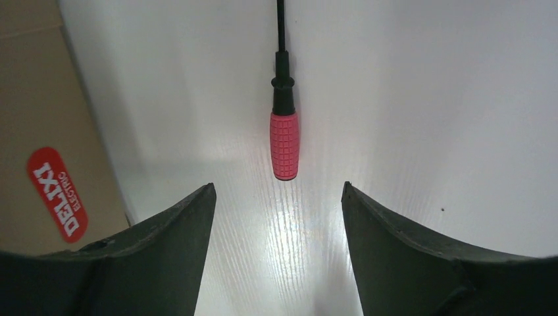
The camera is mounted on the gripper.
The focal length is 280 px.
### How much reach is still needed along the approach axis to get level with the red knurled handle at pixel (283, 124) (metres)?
0.065 metres or so.

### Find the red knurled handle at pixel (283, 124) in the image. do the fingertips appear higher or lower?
The fingertips are lower in the image.

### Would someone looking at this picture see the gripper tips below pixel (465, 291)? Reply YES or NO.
NO.

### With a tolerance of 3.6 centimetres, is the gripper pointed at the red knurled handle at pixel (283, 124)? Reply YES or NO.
YES.

